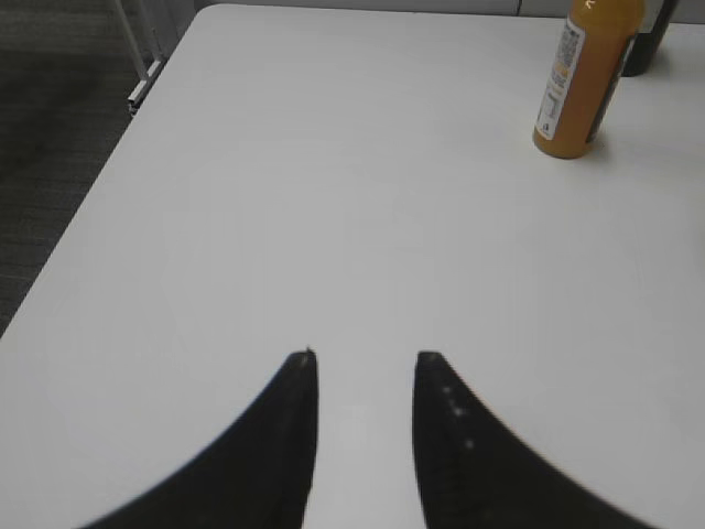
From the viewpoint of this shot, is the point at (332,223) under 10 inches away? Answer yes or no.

No.

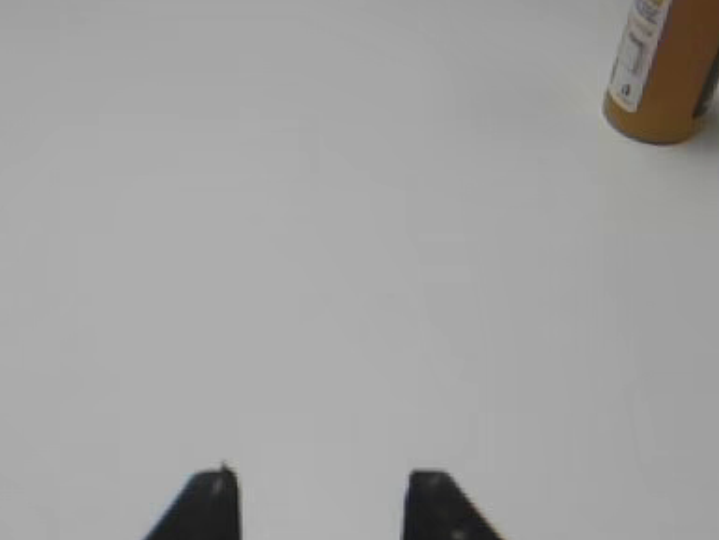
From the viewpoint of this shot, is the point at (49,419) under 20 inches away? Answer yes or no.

Yes.

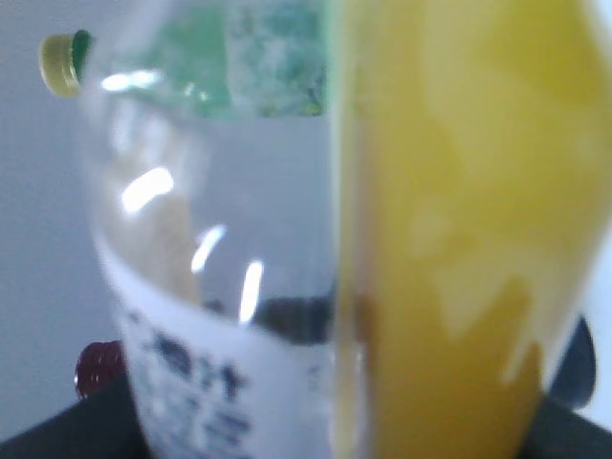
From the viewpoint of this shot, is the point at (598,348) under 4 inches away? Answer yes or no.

No.

